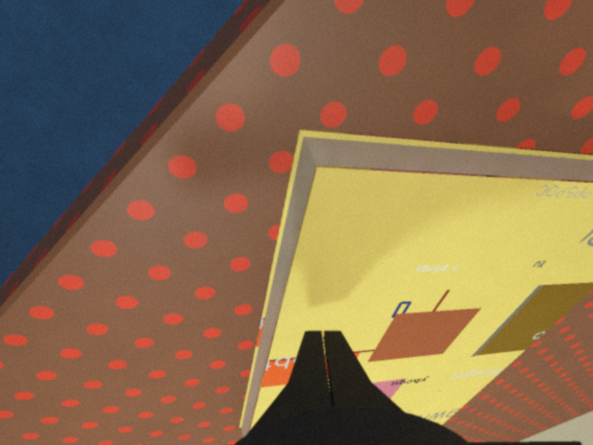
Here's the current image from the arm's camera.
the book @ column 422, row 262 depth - 12.2 centimetres
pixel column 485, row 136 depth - 11.9 centimetres
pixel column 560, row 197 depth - 11.4 centimetres
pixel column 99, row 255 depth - 11.8 centimetres
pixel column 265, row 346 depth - 15.8 centimetres
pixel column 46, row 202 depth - 81.6 centimetres
